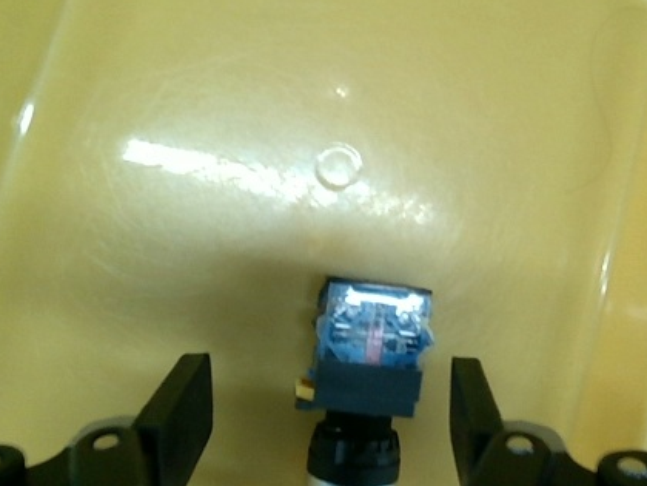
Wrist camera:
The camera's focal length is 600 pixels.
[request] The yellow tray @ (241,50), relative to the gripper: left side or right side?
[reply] Left
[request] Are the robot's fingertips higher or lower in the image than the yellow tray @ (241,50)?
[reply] Lower
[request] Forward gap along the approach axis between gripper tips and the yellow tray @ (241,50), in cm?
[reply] Roughly 6.1 cm
